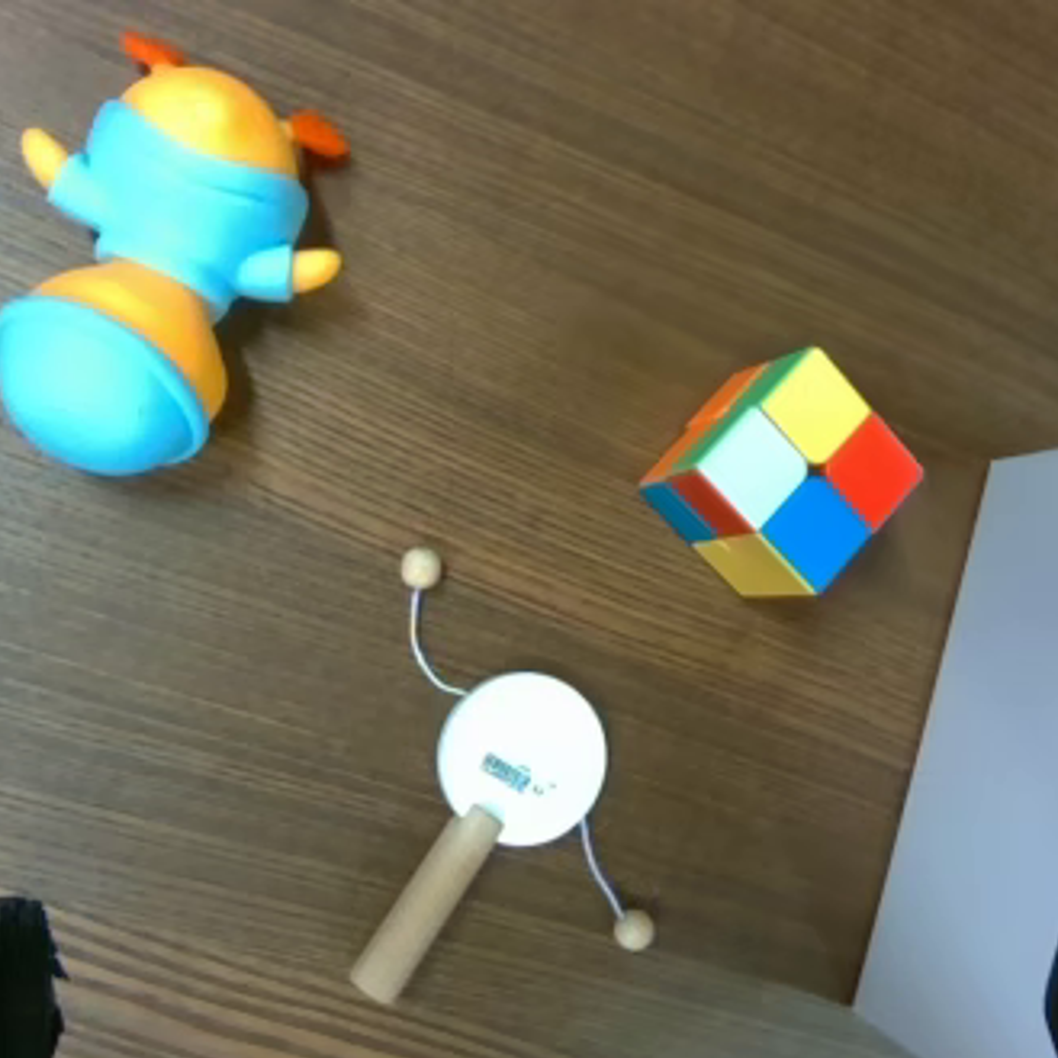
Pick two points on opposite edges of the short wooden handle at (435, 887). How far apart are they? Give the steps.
Actual size ~ 5.8 cm
Endpoints: (367, 994), (485, 810)
Size in the image = sqrt((485 - 367)**2 + (994 - 810)**2) = 219 px
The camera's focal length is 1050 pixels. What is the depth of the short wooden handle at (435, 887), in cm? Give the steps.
Depth = focal length * actual size / size in the image = 1050 * 5.8 / 219 = 27.8 cm
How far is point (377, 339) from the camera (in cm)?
30.3
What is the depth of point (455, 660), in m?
0.308
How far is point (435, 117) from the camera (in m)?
0.309
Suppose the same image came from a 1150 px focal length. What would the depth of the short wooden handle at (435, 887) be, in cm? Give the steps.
Depth = focal length * actual size / size in the image = 1150 * 5.8 / 219 = 30.5 cm
